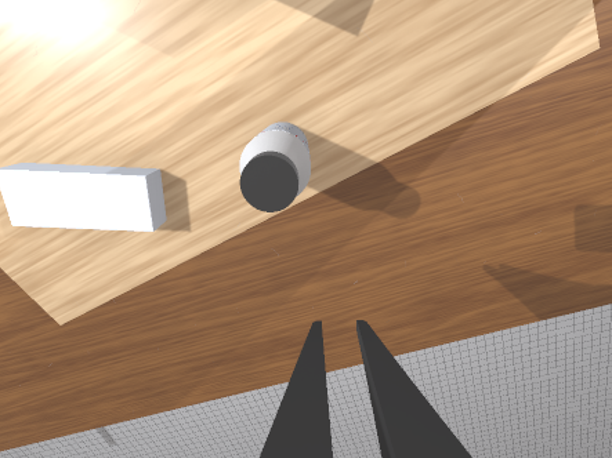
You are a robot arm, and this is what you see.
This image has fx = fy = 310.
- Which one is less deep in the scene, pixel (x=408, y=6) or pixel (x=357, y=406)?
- pixel (x=408, y=6)
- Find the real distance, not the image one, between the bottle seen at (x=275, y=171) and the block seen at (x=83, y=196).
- approximately 7.9 in
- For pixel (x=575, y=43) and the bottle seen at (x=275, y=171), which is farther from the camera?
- pixel (x=575, y=43)
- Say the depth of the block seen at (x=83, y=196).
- approximately 10.2 in
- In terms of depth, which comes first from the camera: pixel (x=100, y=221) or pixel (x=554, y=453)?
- pixel (x=100, y=221)
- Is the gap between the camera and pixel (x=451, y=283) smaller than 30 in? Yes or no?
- yes
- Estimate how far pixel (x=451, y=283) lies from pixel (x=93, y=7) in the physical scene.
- approximately 15.8 in
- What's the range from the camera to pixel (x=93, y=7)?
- approximately 9.2 in
